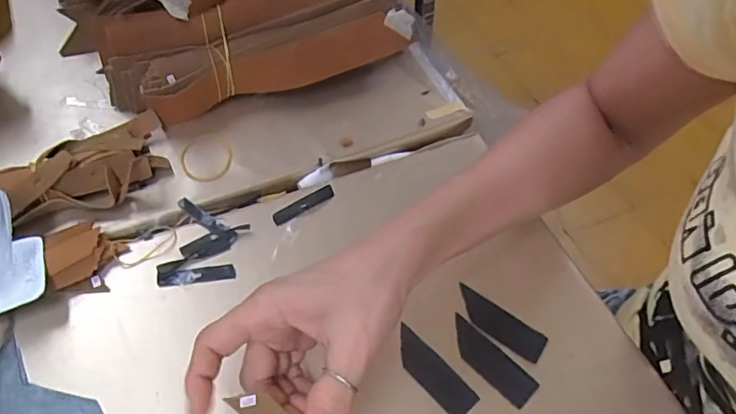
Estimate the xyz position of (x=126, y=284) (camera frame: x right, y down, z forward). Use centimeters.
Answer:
(-16.9, 5.4, 36.4)

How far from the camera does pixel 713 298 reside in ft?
0.759

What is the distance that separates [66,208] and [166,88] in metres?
0.119

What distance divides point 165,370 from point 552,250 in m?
0.283

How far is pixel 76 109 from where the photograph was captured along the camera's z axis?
1.447 ft

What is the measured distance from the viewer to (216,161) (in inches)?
16.85

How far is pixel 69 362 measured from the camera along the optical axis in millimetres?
331

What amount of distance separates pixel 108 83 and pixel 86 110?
0.032 metres

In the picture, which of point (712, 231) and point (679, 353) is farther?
point (679, 353)

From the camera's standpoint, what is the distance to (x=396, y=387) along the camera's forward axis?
35.2 centimetres

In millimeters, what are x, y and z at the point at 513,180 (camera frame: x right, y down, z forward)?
(91, -17, 353)

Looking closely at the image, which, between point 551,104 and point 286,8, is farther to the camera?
point 286,8

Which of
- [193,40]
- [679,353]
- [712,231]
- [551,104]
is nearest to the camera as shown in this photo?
[712,231]

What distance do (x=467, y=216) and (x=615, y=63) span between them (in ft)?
0.470

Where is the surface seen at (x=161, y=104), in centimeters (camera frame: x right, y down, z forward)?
(-16.8, -8.3, 42.1)

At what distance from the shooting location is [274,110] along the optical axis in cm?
46.6

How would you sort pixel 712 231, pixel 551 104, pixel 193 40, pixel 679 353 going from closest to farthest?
pixel 712 231, pixel 679 353, pixel 551 104, pixel 193 40

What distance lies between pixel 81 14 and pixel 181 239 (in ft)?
0.833

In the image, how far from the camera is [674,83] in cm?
32.3

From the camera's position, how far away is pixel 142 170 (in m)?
0.400

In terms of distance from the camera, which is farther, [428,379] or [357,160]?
[357,160]

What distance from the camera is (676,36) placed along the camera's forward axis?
0.287 meters

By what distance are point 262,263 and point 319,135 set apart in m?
0.127
